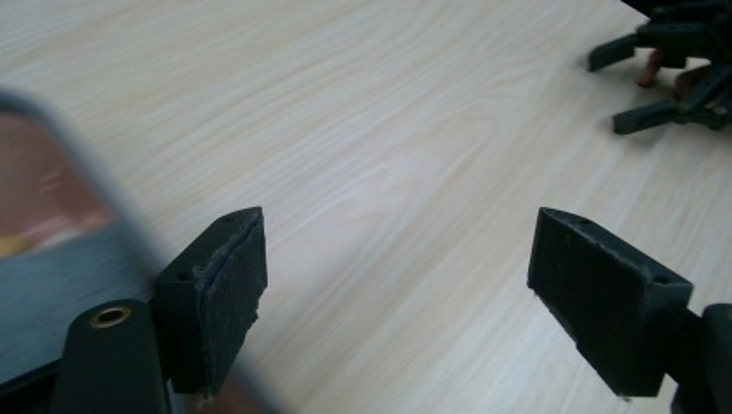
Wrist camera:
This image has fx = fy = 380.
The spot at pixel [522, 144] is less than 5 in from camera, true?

no

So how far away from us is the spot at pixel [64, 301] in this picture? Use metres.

0.19 m

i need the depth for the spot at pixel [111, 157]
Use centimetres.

23 cm

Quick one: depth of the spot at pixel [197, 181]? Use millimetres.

236 mm

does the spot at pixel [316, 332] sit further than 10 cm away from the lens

yes

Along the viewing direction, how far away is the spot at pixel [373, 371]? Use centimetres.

20 cm

